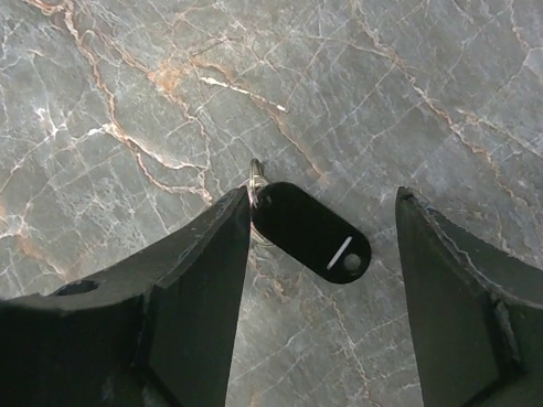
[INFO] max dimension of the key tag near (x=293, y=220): 5.1 cm
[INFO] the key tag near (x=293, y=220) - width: 2.2 cm
